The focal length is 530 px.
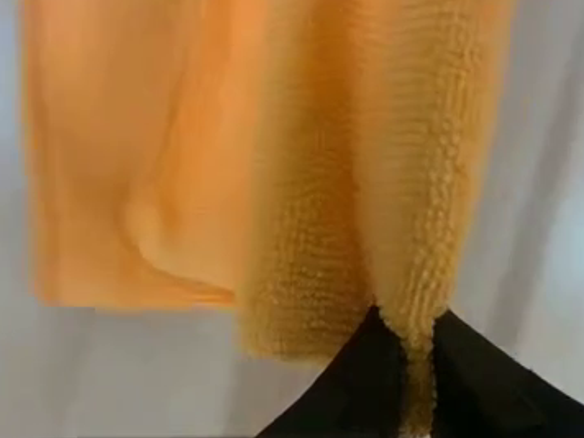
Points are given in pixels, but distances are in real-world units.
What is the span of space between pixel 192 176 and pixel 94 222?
31 millimetres

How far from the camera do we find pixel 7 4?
0.469 feet

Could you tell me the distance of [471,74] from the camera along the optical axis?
9.7 centimetres

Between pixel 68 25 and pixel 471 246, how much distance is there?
0.142 m

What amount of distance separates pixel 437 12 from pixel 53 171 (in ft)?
0.352

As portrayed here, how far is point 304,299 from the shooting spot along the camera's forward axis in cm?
11.2

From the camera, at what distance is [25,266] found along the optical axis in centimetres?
15.6

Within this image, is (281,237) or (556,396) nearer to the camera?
(556,396)

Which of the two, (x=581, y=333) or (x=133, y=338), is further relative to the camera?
(x=581, y=333)

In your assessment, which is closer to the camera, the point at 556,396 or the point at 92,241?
the point at 556,396

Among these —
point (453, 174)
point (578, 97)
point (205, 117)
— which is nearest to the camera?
point (453, 174)

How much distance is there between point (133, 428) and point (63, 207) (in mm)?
73

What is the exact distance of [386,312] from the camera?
9.7cm

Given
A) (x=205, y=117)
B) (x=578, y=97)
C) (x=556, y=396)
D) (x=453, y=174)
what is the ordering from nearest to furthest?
(x=556, y=396)
(x=453, y=174)
(x=205, y=117)
(x=578, y=97)

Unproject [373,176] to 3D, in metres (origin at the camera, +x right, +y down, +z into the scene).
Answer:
(0.016, -0.008, 0.105)

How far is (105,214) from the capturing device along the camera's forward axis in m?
0.151

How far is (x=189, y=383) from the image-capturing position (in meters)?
0.173

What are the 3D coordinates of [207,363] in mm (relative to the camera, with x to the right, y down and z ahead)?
(-27, 46, 173)

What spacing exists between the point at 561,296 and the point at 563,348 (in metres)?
0.024

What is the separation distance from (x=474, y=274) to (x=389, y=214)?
0.341 feet

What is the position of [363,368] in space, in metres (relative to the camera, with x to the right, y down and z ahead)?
(0.010, 0.021, 0.075)

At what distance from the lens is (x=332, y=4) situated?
11.4cm

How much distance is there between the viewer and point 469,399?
0.213ft
